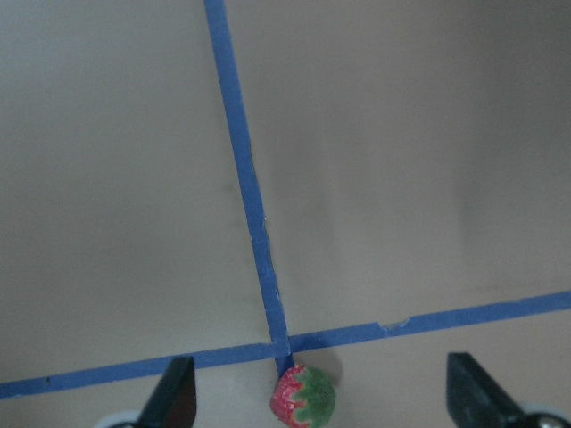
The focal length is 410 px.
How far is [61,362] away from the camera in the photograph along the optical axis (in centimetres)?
23.6

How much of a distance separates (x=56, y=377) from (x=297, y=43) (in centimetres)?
22.8

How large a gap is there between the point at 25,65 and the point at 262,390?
0.22m

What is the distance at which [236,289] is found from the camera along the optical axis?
22.4cm

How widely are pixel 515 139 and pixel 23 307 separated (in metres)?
0.28

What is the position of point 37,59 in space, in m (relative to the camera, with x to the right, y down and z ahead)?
(-0.130, -0.081, 0.214)

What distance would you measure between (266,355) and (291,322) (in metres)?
0.02

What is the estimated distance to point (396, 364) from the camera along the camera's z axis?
0.23m

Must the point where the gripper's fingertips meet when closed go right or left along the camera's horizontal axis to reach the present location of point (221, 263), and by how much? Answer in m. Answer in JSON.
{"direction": "left", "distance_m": 0.047}

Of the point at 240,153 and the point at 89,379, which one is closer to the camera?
the point at 240,153

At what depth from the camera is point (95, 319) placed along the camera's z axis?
0.758 ft

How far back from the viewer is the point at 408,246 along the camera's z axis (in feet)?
0.71

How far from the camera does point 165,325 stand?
229 millimetres

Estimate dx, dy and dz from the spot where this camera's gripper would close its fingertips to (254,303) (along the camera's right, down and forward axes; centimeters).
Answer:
(-3.0, -1.0, 6.4)

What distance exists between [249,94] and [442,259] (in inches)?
5.15

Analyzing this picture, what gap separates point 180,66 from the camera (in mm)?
211

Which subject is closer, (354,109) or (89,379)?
(354,109)

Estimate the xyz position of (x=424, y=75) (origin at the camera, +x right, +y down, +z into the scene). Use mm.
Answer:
(68, -69, 204)

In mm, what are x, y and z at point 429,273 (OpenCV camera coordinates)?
(75, 30, 217)

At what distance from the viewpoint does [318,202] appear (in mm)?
216

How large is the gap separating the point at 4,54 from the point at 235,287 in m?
0.17

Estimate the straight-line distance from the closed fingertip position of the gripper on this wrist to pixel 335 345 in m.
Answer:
0.07

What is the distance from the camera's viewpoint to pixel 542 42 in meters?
0.20

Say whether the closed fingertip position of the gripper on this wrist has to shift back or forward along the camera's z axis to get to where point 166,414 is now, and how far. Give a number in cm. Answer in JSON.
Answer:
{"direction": "back", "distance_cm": 4.8}
